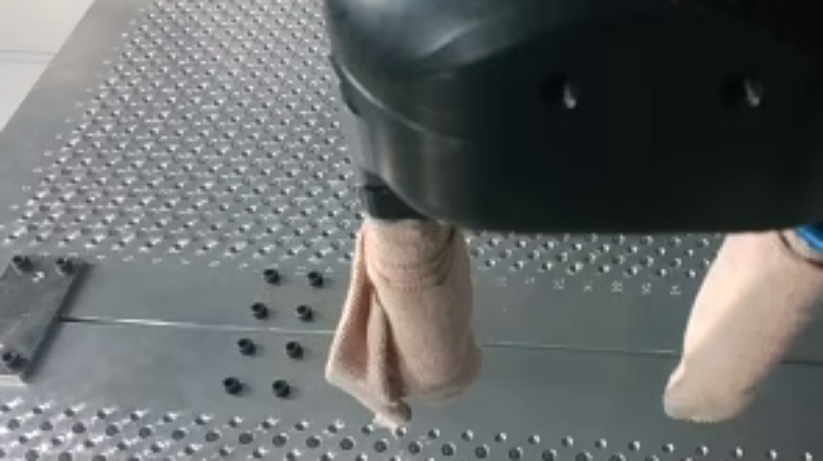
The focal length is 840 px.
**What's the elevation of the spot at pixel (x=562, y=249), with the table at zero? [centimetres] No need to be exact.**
0

